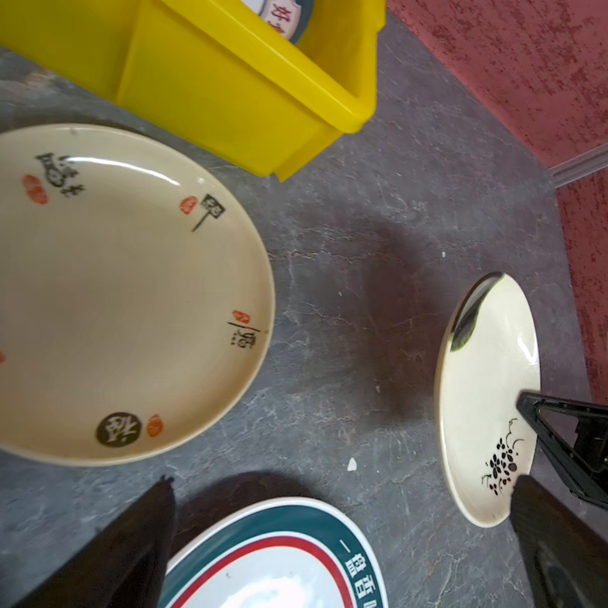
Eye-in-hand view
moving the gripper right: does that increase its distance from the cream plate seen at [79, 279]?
yes
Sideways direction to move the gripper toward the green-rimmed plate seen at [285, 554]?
left
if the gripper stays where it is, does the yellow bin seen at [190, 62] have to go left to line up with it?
no
